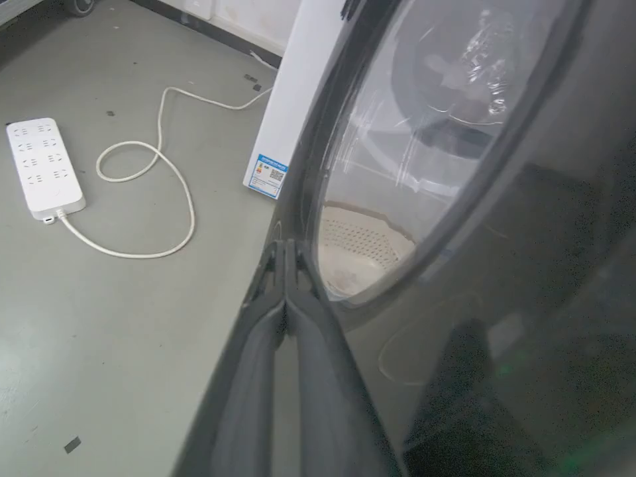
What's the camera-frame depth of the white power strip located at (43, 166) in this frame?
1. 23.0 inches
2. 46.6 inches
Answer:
1. 23.0 inches
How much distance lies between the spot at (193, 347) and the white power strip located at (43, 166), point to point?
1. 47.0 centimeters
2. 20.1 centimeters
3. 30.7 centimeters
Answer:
1. 47.0 centimeters
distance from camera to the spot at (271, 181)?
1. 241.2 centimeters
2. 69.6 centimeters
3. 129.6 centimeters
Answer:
2. 69.6 centimeters
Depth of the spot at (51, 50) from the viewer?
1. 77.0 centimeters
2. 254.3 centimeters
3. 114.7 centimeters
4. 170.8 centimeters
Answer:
1. 77.0 centimeters
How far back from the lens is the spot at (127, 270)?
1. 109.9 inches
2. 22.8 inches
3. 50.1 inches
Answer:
2. 22.8 inches
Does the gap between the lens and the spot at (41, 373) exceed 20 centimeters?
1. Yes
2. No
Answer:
1. Yes
